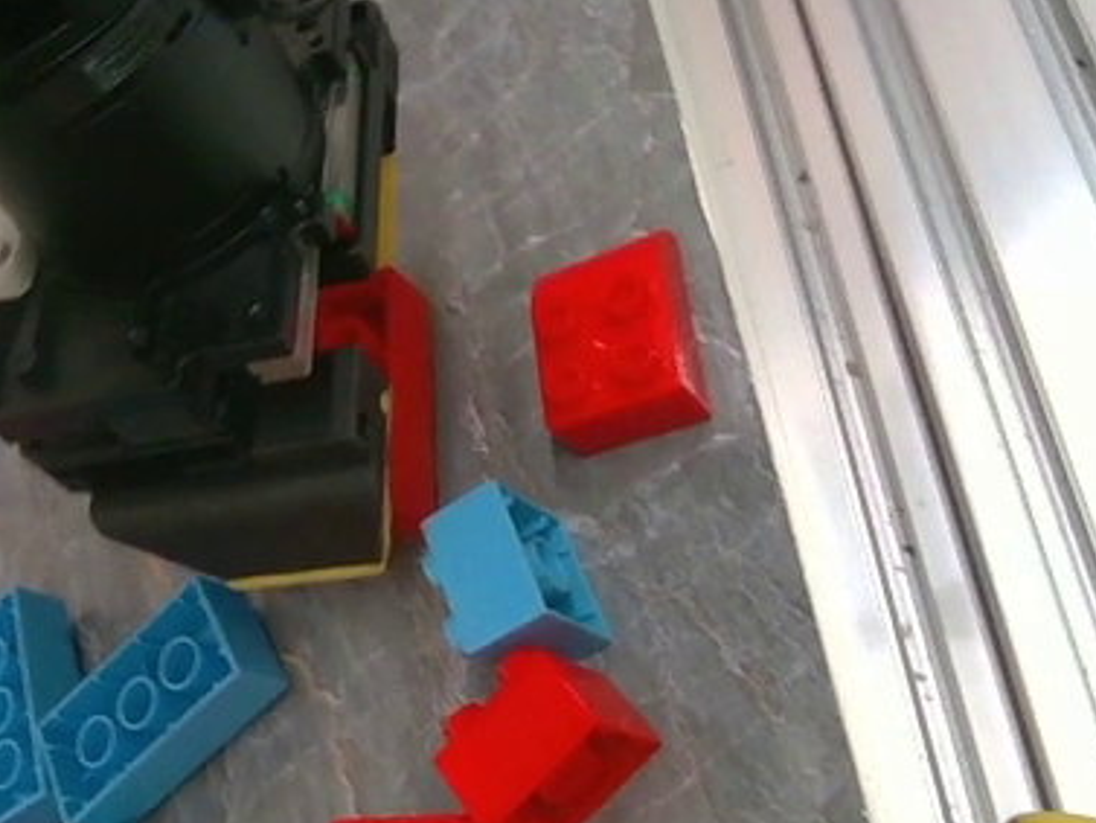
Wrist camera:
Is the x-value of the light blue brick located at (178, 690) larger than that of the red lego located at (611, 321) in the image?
no
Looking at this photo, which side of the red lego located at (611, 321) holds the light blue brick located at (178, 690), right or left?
left
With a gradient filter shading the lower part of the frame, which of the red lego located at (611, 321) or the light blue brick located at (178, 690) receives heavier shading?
the light blue brick
